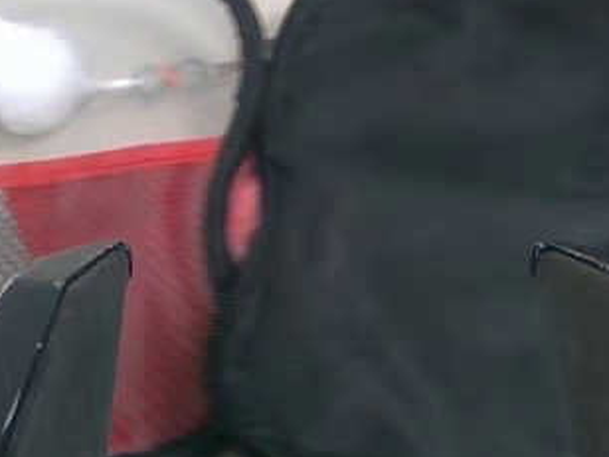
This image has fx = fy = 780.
Input: quick q: pixel (378, 341) under 0.34 metres from the cam? (yes/no)
Output: yes
Input: Tell me how far into the scene pixel (34, 78) sits, measured from the camera.
Output: 0.300 metres
Input: What's the distance from my viewpoint to pixel (354, 258)?
Output: 0.246 metres
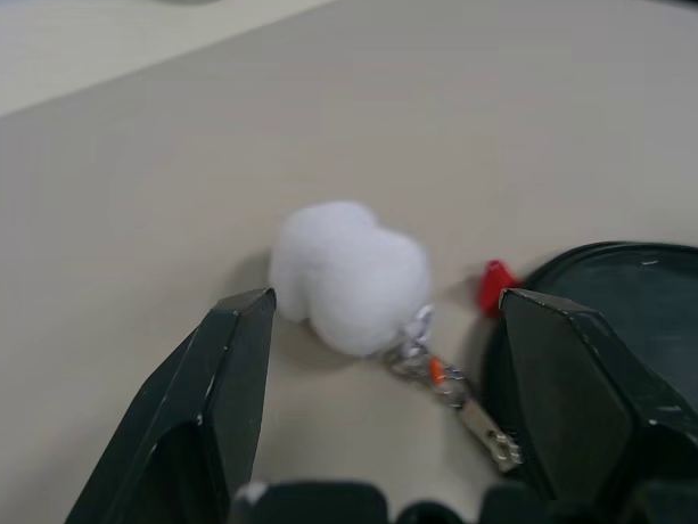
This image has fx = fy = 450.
Input: quick q: the fluffy white pompom at (346, 275) under 0.07 metres from the cam? (yes/no)
Output: no
Input: Tell me how far into the scene pixel (499, 285) sits, measured from the camera.
Output: 0.186 metres
Input: What's the distance from my viewpoint to pixel (446, 368)?
Output: 0.163 metres
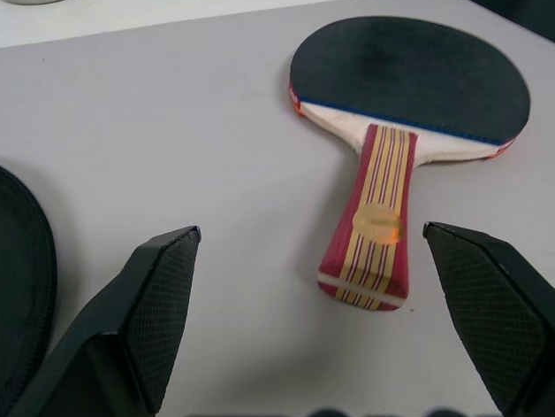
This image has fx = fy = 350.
Input: quick q: the table tennis paddle at (409, 83) under 0.44 metres from the cam? (yes/no)
Output: yes
Input: Tell me how far into the scene pixel (444, 160) sits, measured from the camera.
Output: 0.194 metres
Input: What's the distance from my viewpoint to pixel (229, 71)?
Output: 0.249 metres
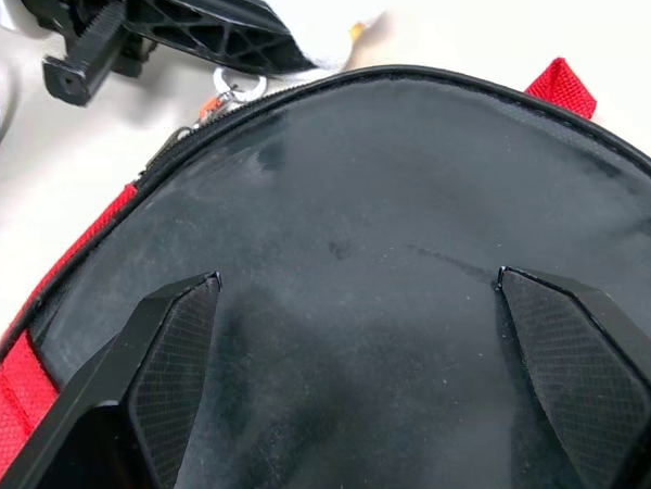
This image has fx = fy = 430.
Input: quick q: the case at (406, 271) under 0.19 metres from the cam? (yes/no)
Output: yes
Input: Tell me how far into the scene pixel (637, 215) sits, measured from the camera.
Output: 0.115 metres
Input: What's the distance from my viewpoint to pixel (583, 171)?
Output: 0.120 metres
